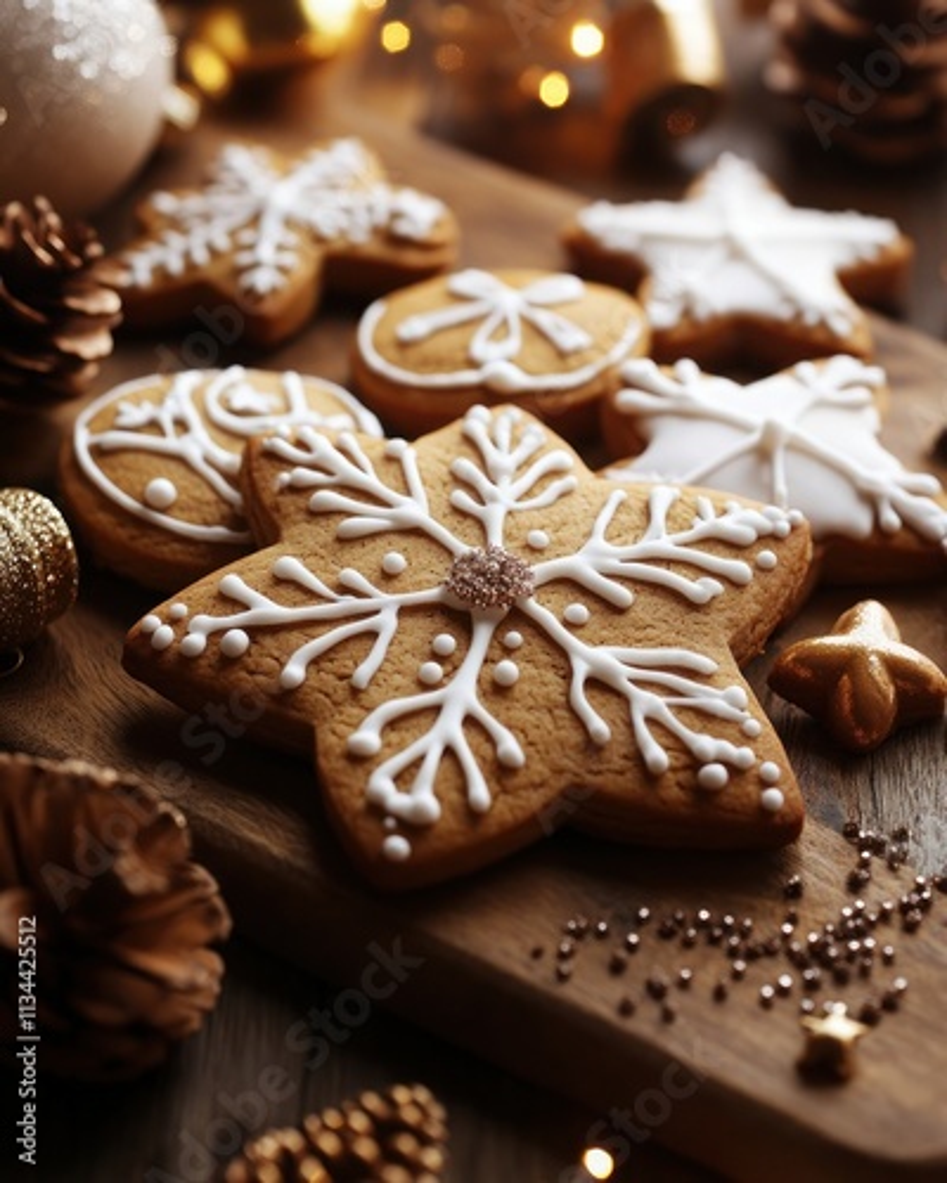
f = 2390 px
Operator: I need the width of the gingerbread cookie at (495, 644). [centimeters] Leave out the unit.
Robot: 8.4
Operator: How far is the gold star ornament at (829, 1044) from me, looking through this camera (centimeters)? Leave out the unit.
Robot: 30.2
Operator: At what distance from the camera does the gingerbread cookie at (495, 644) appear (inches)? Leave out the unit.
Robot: 13.1
